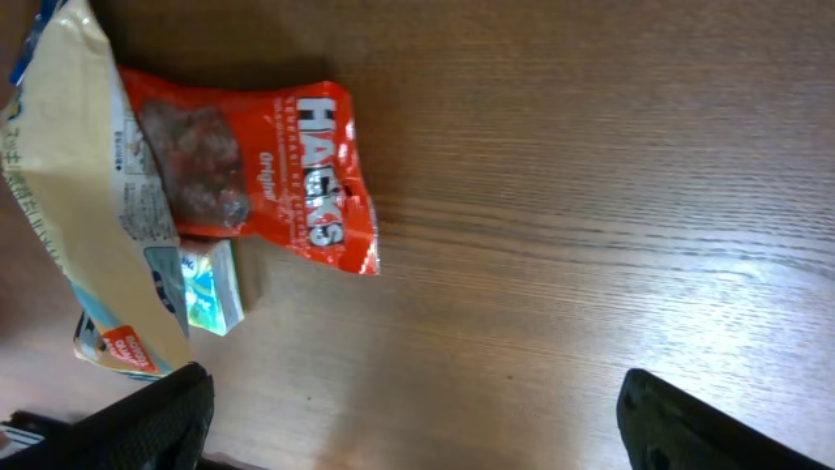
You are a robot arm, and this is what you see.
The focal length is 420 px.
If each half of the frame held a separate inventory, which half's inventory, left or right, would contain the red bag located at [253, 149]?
left
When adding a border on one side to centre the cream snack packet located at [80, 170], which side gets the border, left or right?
left
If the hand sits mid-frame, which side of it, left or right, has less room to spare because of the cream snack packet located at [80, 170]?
left
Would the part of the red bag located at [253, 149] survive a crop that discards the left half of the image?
no
